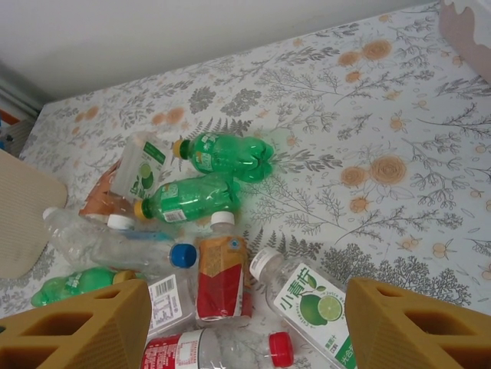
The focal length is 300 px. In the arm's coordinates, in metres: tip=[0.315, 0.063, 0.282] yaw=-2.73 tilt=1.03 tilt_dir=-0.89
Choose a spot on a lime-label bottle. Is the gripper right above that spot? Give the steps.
Lime-label bottle: at (307, 304)
Going straight down, the gripper lands at: (353, 334)
Error right in the image ≈ -0.034 m
Error up in the image ≈ 0.026 m
Image right, in the arm's axes = (cos(yaw), sin(yaw)) = (cos(-2.73), sin(-2.73)) = (-0.916, -0.400)
Image up, in the arm's axes = (-sin(yaw), cos(yaw)) = (0.400, -0.916)
Move = error right × image right + error up × image up = -0.034 × (-0.916, -0.400) + 0.026 × (0.400, -0.916) = (0.042, -0.010) m
New position = tip + move = (0.315, 0.063) + (0.042, -0.010) = (0.357, 0.053) m
Length of the move = √(0.042² + (-0.010)²) = 0.043 m
Lined up (within 0.02 m)? 0.043 ≥ 0.02, so no
